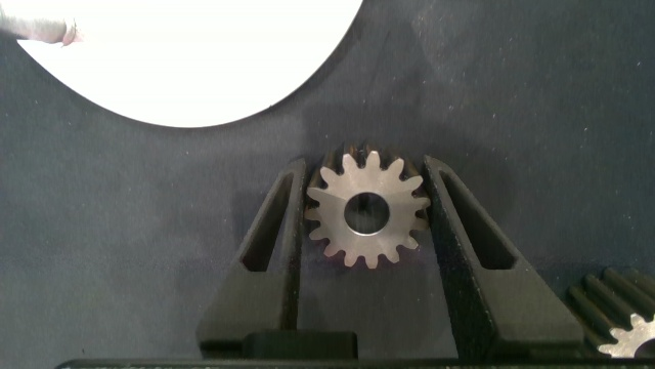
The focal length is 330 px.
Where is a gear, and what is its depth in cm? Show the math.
Location: (369, 204)
Edge pixels: (363, 256), (372, 148)
Size in the image = √((372 - 363)² + (256 - 148)²) = 108 px
Physical size ≈ 3.9 cm
Distance from the camera = focal length × physical size / size in the image = 330 × 3.9 / 108 = 11.9 cm
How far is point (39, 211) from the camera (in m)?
0.146
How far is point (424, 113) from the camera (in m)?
0.121
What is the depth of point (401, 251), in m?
0.140
